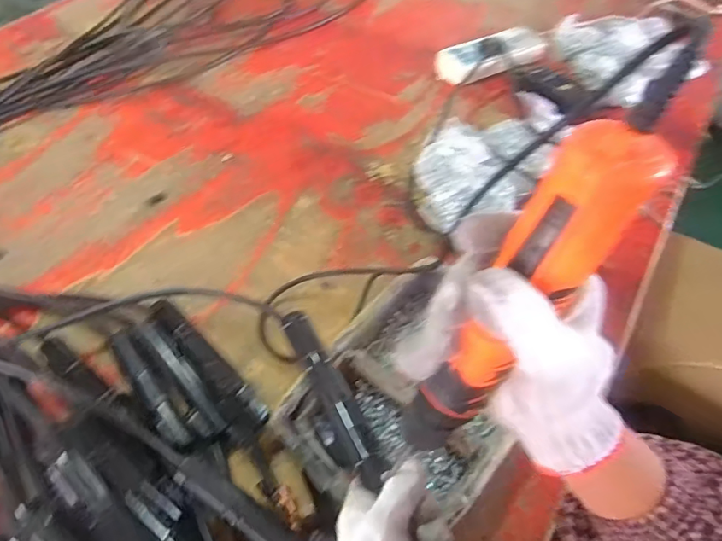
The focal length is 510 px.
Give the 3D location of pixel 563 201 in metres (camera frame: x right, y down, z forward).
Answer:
(0.083, -0.029, 0.221)

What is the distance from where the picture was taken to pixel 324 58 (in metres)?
0.97

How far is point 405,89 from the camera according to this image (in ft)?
2.93

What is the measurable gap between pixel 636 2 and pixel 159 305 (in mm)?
1201

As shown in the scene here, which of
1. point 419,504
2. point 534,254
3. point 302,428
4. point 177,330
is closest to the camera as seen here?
point 534,254

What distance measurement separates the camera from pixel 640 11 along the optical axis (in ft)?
3.68

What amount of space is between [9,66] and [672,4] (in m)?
1.31

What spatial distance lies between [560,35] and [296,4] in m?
0.52

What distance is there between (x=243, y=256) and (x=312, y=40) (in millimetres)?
575

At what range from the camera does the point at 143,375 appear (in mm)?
510

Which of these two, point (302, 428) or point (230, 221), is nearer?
point (302, 428)

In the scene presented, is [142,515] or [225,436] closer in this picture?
[142,515]

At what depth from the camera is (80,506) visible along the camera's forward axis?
0.38 meters

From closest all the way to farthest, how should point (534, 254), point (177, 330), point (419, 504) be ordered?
point (534, 254), point (419, 504), point (177, 330)

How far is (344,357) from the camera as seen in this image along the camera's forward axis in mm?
511

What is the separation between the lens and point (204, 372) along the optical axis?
1.693 feet

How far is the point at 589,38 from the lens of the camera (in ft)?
3.15

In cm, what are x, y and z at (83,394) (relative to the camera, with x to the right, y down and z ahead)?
(-27.6, 12.3, 49.2)

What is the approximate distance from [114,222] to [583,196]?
0.62 metres

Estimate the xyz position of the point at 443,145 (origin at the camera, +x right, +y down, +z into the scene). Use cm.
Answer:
(11.4, -17.7, 73.4)

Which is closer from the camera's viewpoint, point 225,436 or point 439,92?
point 225,436

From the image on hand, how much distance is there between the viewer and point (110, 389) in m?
0.51

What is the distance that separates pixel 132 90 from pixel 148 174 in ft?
0.76
